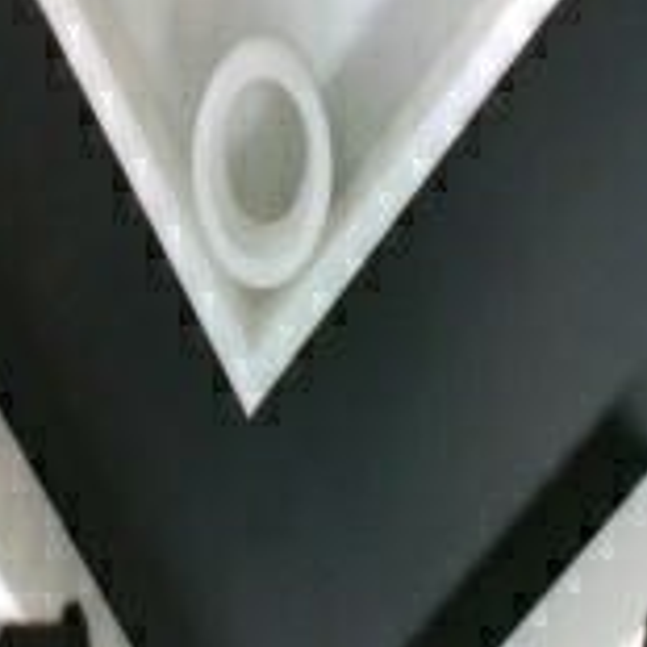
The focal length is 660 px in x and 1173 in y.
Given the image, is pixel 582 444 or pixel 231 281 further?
pixel 582 444

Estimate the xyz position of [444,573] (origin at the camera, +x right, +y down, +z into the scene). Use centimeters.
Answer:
(3.8, 4.4, 20.8)

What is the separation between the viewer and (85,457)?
0.195m

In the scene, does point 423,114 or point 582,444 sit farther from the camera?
point 582,444

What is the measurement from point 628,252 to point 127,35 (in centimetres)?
14.6

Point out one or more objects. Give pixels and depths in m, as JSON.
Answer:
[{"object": "round socket", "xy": [265, 160], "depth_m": 0.183}]

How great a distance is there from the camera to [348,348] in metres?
0.194

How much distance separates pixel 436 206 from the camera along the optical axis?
188 mm

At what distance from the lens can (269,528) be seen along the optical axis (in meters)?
0.202

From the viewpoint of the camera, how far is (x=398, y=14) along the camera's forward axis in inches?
7.02

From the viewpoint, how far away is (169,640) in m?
0.206

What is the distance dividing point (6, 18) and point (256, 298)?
0.256ft

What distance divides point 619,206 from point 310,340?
92mm

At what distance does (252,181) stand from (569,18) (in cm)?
9.1

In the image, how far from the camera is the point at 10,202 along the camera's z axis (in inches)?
7.17

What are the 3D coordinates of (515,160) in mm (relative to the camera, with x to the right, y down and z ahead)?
(54, -26, 187)

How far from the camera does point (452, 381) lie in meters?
0.197
